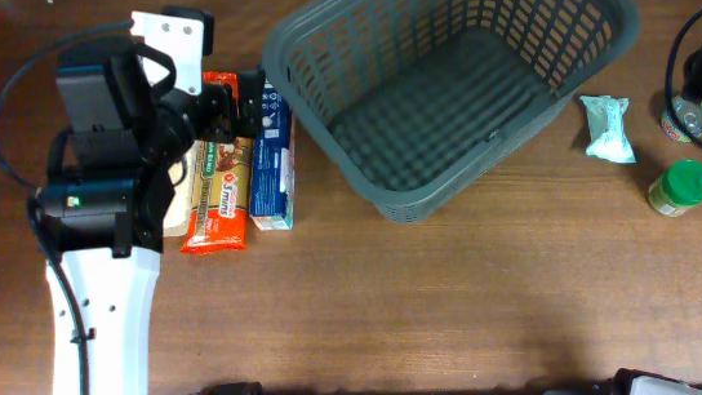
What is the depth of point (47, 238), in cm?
41.6
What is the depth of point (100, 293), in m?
0.406
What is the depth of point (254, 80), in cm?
58.1
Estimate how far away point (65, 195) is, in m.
0.424
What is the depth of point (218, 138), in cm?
59.2
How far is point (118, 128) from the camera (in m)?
0.452
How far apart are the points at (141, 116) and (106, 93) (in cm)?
4.4
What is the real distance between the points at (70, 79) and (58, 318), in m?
0.169
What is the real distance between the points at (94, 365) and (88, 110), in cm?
18.4
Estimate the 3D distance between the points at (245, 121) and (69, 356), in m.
0.275
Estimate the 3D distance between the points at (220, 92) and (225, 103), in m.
0.013
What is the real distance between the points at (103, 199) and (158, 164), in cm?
5.2
